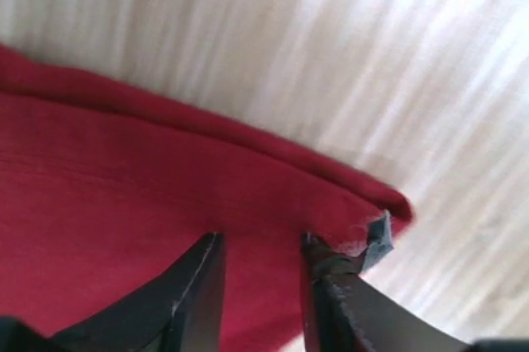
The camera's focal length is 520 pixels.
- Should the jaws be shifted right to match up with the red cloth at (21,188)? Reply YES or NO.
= NO
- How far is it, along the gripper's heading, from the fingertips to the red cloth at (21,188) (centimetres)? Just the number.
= 0.8
